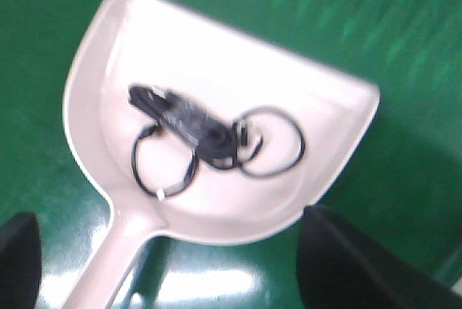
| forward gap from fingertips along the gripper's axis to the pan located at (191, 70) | 288 mm |
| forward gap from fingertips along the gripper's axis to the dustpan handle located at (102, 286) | 148 mm |
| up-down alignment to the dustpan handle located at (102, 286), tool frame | Down: 143 mm |
